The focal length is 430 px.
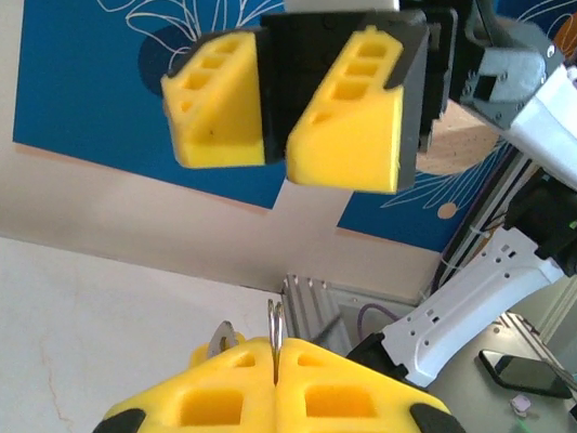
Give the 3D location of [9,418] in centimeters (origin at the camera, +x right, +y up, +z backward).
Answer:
(-28.4, -20.5, -42.4)

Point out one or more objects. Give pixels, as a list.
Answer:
- thin wire ring (275,330)

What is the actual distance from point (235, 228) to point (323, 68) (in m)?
0.582

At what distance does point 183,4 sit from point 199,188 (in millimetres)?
278

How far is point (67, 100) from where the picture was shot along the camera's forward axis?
0.595m

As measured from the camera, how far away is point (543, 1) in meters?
0.620

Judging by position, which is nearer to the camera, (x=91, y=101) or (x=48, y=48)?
(x=48, y=48)

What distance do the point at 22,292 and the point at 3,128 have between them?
0.245 meters

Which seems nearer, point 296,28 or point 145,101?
point 296,28

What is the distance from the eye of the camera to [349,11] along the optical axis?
0.558ft

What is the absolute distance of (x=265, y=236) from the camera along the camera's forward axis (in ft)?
2.511

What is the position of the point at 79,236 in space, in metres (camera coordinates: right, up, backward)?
(-0.358, -0.034, -0.713)

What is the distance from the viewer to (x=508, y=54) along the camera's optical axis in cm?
24.5

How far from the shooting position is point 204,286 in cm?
70.0

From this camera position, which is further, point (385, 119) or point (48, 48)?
point (48, 48)

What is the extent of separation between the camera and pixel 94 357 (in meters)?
0.517

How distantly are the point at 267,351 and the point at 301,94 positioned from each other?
13.7 cm

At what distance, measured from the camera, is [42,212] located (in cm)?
68.0
